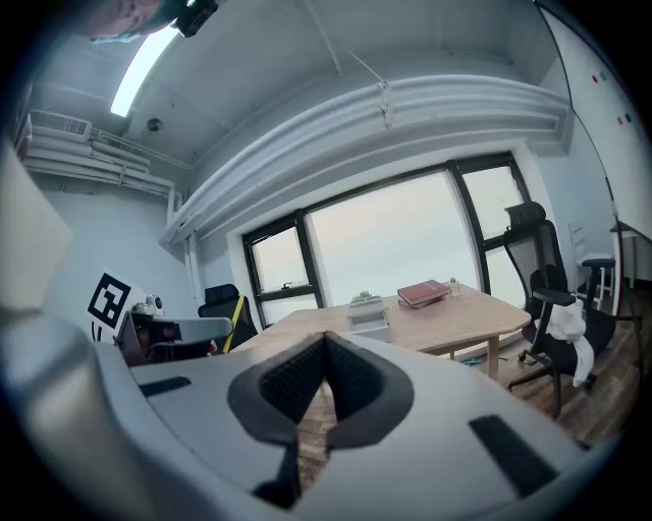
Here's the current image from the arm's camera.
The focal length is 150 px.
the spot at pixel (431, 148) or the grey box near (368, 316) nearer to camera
The grey box near (368, 316).
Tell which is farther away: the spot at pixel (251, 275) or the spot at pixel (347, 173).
The spot at pixel (251, 275).
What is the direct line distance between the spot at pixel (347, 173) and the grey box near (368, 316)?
1.128 meters.
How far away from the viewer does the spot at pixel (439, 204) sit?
1.241 meters.
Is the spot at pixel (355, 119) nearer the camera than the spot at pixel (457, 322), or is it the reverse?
The spot at pixel (457, 322).
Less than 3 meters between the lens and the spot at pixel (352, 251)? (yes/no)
Yes.
